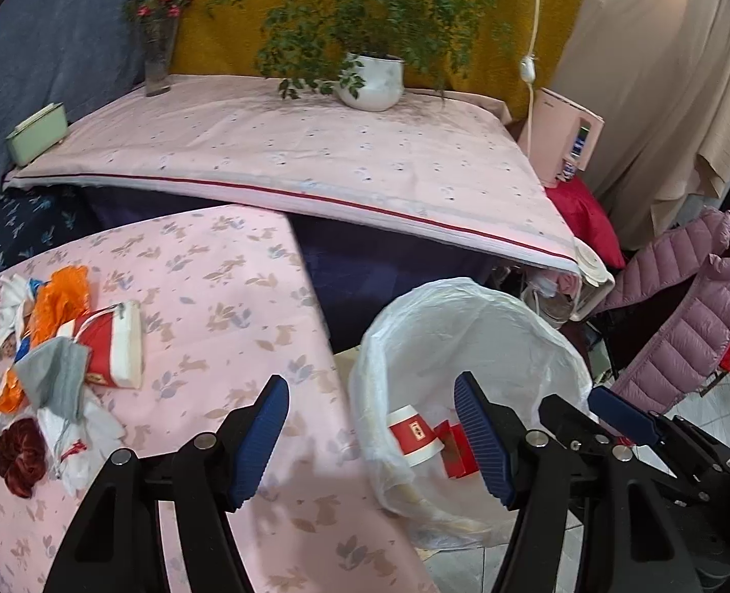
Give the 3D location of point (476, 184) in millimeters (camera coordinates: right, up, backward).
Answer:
(182, 183, -470)

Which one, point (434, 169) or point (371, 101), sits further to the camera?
point (371, 101)

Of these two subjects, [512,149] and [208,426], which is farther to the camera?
[512,149]

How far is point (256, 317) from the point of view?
0.940 feet

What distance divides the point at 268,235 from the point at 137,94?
1001 millimetres

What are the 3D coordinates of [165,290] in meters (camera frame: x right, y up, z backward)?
(-0.216, 0.007, -0.291)

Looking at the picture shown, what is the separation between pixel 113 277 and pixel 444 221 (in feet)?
1.386

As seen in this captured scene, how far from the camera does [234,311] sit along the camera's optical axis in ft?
0.945

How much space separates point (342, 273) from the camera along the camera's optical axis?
69.6cm

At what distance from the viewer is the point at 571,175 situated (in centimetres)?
73.5

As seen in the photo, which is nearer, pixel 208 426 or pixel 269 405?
pixel 269 405

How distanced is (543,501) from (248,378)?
241mm

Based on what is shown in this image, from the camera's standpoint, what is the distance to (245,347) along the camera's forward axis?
26.5cm

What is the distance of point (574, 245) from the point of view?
0.405m

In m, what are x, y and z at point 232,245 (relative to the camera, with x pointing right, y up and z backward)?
(-0.158, 0.061, -0.348)

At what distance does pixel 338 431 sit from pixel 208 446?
0.169 m

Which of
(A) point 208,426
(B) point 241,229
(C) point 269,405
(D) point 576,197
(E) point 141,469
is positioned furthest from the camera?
(D) point 576,197

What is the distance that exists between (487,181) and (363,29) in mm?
501

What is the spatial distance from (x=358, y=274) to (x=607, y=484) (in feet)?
2.120

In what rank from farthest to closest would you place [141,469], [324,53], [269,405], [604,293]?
[604,293]
[324,53]
[269,405]
[141,469]

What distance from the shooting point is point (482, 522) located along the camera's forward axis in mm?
176

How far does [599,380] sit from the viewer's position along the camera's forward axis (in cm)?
99.4

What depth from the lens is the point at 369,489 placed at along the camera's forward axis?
19.9cm
